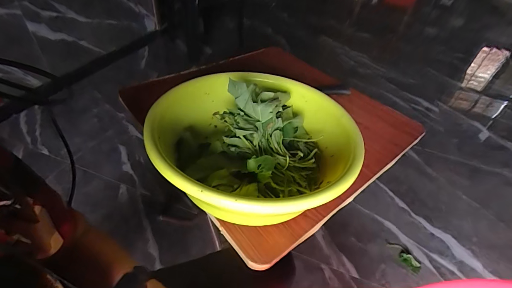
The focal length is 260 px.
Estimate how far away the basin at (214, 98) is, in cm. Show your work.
Edge pixels: (144, 146), (364, 146)
Actual size: about 39.1 cm
Size in pixels = 364 - 144 = 220 px
Distance = focal length * actual size / size in pixels = 260 * 39.1 / 220 = 46.2 cm
